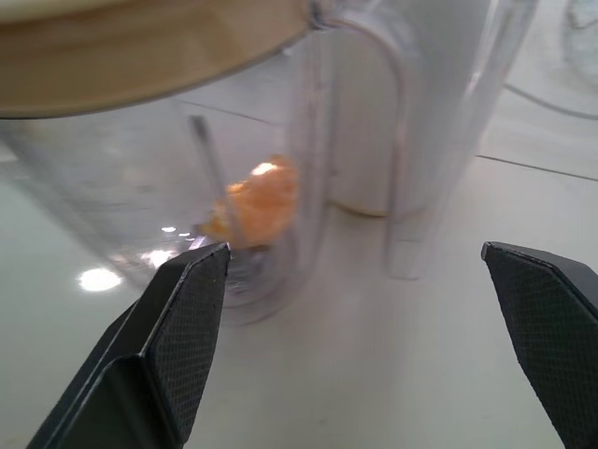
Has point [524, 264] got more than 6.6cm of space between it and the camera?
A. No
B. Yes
B.
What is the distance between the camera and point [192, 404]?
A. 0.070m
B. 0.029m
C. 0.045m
A.
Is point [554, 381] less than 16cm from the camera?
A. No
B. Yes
B.
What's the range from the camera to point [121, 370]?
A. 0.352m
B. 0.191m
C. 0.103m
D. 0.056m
D.
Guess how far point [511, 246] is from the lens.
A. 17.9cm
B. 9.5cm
B.
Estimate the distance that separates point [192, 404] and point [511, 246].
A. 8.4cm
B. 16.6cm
A.
